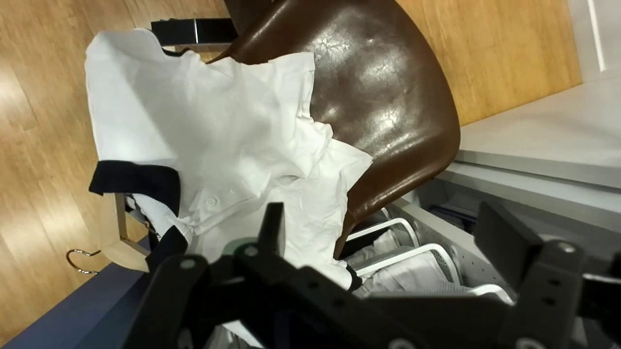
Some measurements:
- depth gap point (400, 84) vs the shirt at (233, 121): 278mm
